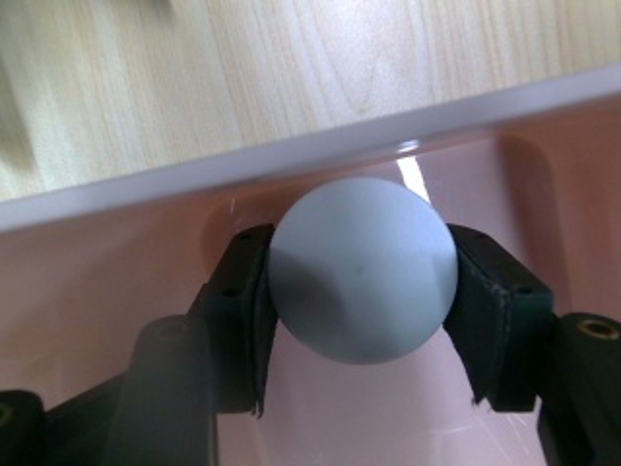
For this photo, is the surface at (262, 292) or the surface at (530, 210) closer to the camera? That's the surface at (262, 292).
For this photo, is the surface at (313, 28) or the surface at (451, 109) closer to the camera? That's the surface at (451, 109).
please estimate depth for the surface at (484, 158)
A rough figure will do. Approximately 17 cm.
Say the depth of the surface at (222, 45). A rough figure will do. 16 cm.
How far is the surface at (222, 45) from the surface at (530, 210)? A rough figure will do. I'd say 14 cm.
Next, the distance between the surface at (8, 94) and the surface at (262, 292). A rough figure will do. Around 15 cm.
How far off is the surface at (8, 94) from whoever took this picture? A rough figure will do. I'd estimate 17 cm.
